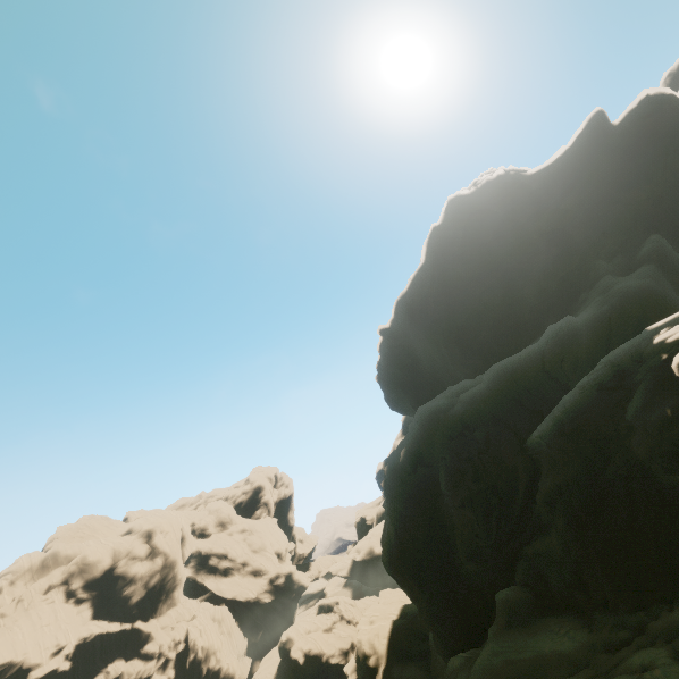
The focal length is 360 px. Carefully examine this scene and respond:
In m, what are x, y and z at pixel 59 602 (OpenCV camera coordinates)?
(-49.97, 47.10, 65.41)

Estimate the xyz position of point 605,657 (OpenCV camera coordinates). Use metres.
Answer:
(11.06, 13.22, 14.59)

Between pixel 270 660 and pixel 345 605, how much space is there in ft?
57.1

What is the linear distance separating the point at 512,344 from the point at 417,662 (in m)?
33.3

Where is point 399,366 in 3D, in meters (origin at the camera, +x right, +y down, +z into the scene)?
(9.14, 4.12, 54.99)

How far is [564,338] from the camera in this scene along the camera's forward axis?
26049 mm

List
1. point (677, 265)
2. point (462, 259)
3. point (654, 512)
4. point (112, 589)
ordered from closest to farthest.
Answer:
point (654, 512)
point (677, 265)
point (462, 259)
point (112, 589)

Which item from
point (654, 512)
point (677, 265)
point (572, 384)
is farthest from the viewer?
point (677, 265)

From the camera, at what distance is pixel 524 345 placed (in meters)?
36.8

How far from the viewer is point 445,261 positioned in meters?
43.2

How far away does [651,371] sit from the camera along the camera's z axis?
1566 centimetres

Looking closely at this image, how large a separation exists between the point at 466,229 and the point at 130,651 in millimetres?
85907

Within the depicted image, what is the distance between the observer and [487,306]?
4047cm

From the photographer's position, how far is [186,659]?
6312 centimetres

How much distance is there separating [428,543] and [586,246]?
33.7 meters

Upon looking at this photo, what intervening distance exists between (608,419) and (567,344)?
10.0m

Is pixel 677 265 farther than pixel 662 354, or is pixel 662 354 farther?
pixel 677 265

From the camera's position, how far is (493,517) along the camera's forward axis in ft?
74.9

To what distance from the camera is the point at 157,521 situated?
79.8 m

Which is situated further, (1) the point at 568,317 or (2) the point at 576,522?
(1) the point at 568,317

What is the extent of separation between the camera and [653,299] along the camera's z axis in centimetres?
2662

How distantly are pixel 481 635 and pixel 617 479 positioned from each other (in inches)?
711

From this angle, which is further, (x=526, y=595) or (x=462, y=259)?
(x=462, y=259)
